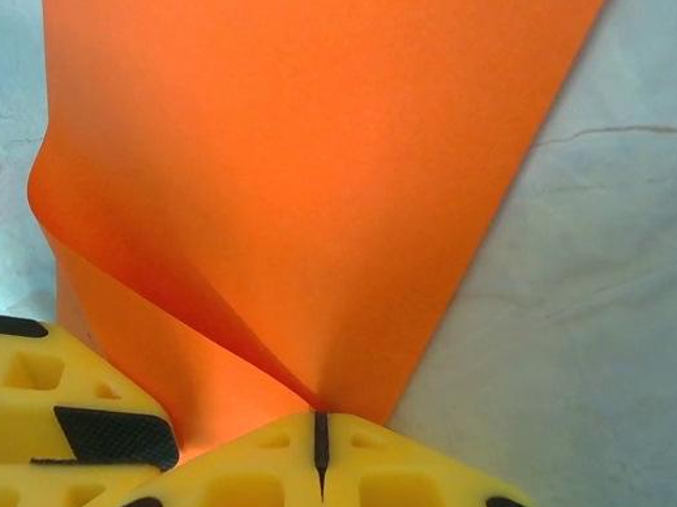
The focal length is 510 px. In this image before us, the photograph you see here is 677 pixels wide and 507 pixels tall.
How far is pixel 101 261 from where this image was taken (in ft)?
0.396

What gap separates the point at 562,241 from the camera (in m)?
0.063

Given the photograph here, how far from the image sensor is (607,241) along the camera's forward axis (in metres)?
0.060

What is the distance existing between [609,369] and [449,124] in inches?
1.45

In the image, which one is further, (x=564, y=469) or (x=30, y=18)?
(x=30, y=18)

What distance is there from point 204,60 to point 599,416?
3.11 inches

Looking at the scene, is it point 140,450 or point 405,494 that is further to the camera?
point 140,450

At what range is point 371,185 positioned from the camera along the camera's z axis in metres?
0.075

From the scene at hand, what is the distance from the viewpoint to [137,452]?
10.5cm

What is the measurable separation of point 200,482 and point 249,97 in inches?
2.25

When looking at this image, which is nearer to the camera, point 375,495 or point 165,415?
point 375,495

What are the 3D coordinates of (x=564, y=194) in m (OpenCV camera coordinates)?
(0.026, -0.007, 0.061)

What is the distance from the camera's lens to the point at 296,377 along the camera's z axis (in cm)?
9.8

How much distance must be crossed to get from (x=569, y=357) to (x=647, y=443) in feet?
0.046

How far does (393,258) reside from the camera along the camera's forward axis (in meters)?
0.077

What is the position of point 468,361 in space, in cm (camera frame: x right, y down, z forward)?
(1.9, 1.6, 7.7)

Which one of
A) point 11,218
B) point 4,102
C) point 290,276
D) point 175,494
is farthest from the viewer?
point 11,218

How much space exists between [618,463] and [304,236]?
5.5cm

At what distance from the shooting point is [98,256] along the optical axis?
0.396ft

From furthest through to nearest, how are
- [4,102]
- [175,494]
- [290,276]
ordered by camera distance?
[4,102]
[290,276]
[175,494]

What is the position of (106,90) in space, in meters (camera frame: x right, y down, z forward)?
(-0.046, -0.033, 0.100)

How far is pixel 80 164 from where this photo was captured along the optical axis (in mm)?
114

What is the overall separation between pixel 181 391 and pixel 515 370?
7.2cm
